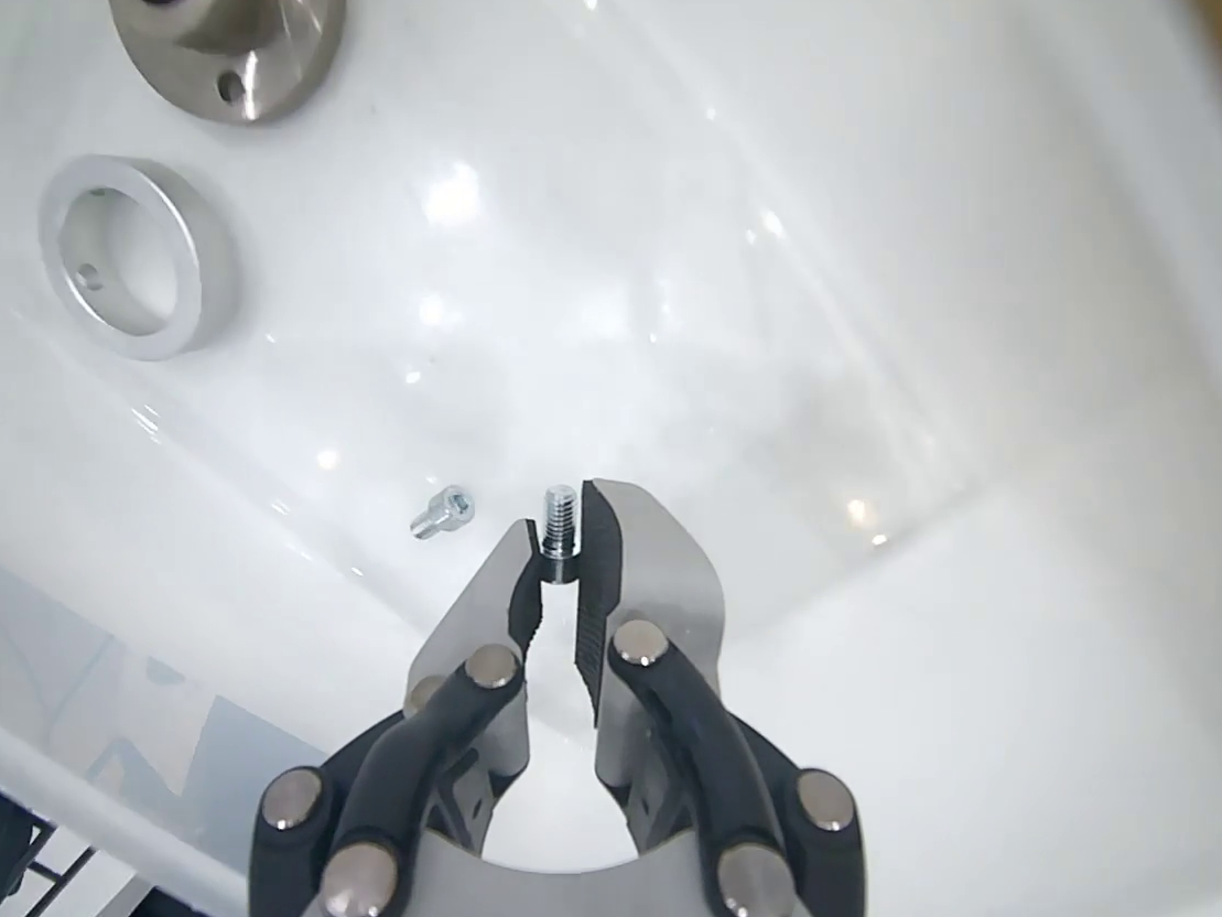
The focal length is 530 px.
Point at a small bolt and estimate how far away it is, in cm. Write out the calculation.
Location: (560, 511)
Endpoints: (559, 485), (559, 584)
Apparent span = 584 - 485 = 99 px
True span ≈ 2.2 cm
Distance = focal length · true span / apparent span = 530 · 2.2 / 99 = 11.8 cm
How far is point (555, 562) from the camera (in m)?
0.116
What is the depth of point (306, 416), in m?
0.174
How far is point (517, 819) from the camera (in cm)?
26.2
